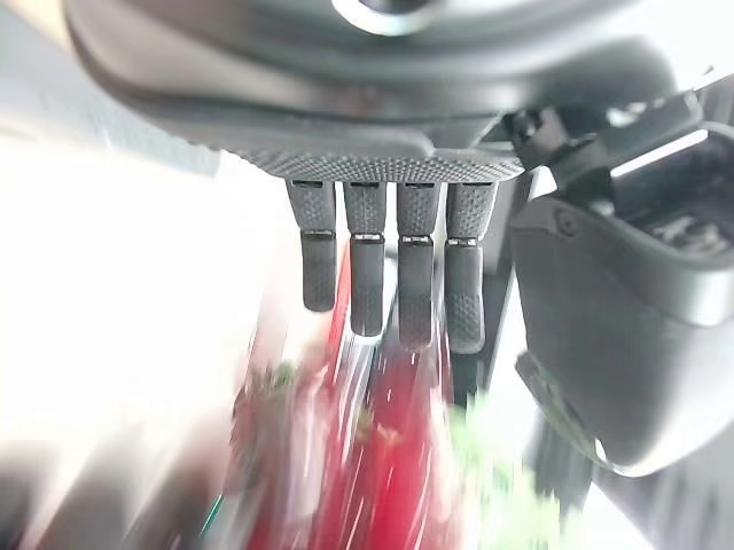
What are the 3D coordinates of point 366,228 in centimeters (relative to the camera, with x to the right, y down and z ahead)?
(-0.7, -2.1, 12.8)

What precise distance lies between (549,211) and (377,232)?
0.238 feet

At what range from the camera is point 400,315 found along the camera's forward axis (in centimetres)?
14.9

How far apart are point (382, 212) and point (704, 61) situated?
8.7 cm

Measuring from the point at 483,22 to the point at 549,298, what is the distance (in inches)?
2.16

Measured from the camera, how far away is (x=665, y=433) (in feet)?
0.21

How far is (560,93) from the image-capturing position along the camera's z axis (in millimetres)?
48

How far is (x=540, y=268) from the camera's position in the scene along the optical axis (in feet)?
0.25

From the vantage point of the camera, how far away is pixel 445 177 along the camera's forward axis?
0.285ft

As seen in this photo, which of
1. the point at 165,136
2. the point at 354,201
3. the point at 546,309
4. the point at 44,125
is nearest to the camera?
the point at 546,309

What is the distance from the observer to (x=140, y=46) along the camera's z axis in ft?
0.15

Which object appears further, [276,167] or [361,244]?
[361,244]

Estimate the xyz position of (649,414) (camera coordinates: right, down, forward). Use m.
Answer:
(0.048, 0.024, 0.064)

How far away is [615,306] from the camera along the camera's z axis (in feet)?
0.20

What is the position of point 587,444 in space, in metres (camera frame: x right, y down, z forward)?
(0.049, 0.039, 0.084)

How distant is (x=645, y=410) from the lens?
0.06 meters

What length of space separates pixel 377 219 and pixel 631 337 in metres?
0.08

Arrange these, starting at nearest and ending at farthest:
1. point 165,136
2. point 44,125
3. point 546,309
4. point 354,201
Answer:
point 546,309 < point 354,201 < point 44,125 < point 165,136

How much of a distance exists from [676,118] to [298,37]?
5.6 cm

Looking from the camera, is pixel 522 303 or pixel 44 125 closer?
pixel 522 303

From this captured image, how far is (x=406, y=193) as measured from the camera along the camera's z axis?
113 mm

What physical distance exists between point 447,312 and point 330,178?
0.07 m

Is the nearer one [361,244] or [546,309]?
[546,309]
